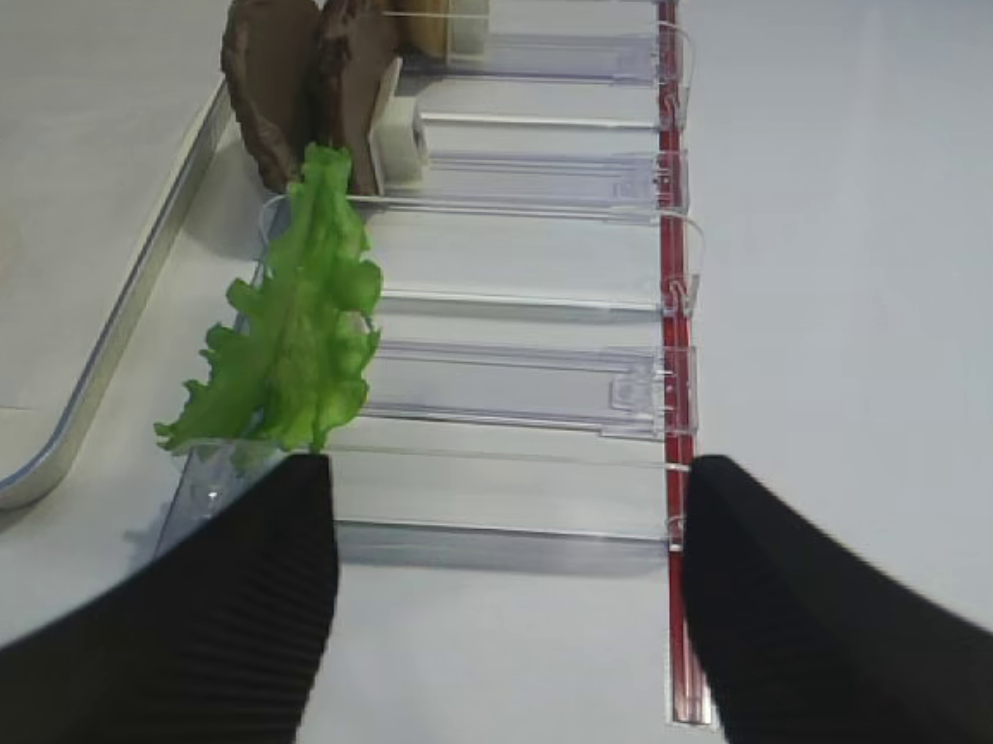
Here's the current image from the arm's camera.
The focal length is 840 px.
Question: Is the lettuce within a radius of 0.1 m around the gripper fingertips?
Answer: No

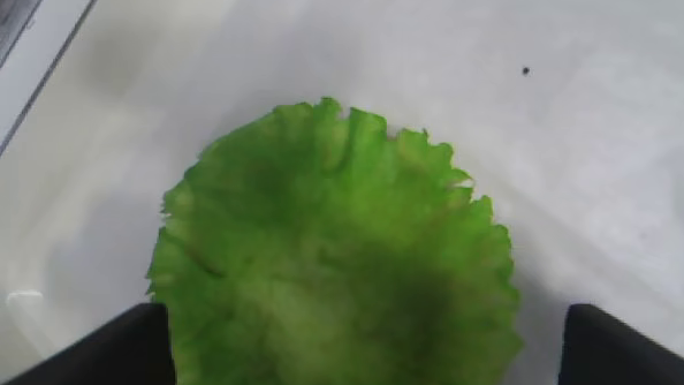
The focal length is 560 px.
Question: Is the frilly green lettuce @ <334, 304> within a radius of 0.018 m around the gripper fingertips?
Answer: No

